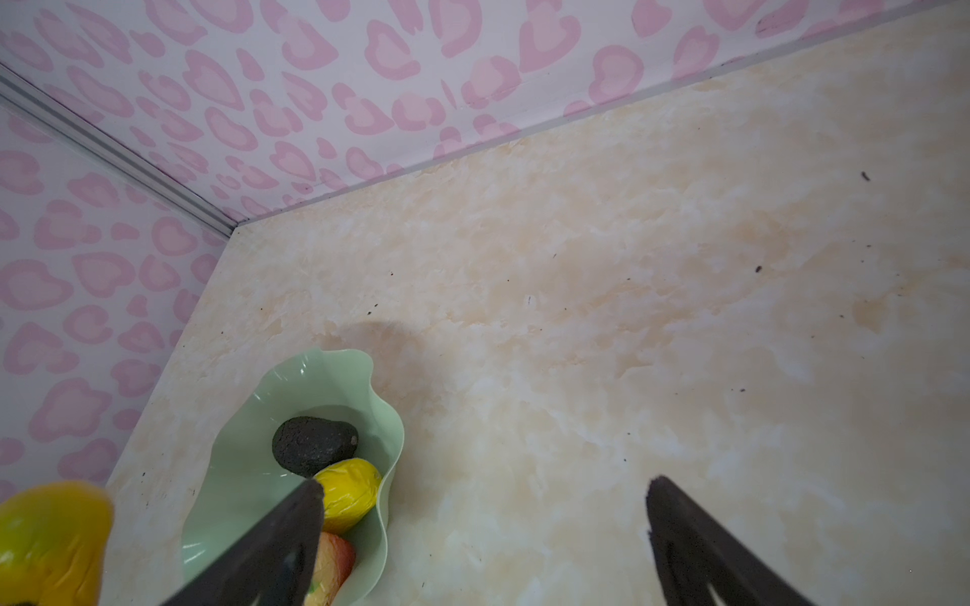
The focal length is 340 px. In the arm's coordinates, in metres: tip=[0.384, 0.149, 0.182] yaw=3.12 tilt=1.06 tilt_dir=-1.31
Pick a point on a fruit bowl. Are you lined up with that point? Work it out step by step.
Fruit bowl: at (318, 384)
Where the gripper would land, going straight down: (594, 507)
Error right in the picture ~ -0.237 m
Error up in the picture ~ 0.101 m
Picture right, in the arm's axes = (cos(yaw), sin(yaw)) = (cos(3.12), sin(3.12)) = (-1.000, 0.022)
Picture up, in the arm's axes = (-sin(yaw), cos(yaw)) = (-0.022, -1.000)
Move = error right * picture right + error up * picture up = -0.237 * (-1.000, 0.022) + 0.101 * (-0.022, -1.000) = (0.235, -0.106) m
New position = tip + move = (0.384, 0.149) + (0.235, -0.106) = (0.619, 0.043) m
Distance to move = sqrt(0.235**2 + (-0.106)**2) = 0.258 m
Lined up (within 0.02 m)? 0.258 >= 0.02, so no
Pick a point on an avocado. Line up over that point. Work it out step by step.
Avocado: at (314, 443)
Where the gripper would land, going straight down: (594, 507)
Error right in the picture ~ -0.225 m
Error up in the picture ~ 0.048 m
Picture right, in the arm's axes = (cos(yaw), sin(yaw)) = (cos(3.12), sin(3.12)) = (-1.000, 0.022)
Picture up, in the arm's axes = (-sin(yaw), cos(yaw)) = (-0.022, -1.000)
Move = error right * picture right + error up * picture up = -0.225 * (-1.000, 0.022) + 0.048 * (-0.022, -1.000) = (0.224, -0.053) m
New position = tip + move = (0.384, 0.149) + (0.224, -0.053) = (0.608, 0.096) m
Distance to move = sqrt(0.224**2 + (-0.053)**2) = 0.230 m
Lined up already (within 0.02 m)? 0.230 >= 0.02, so no
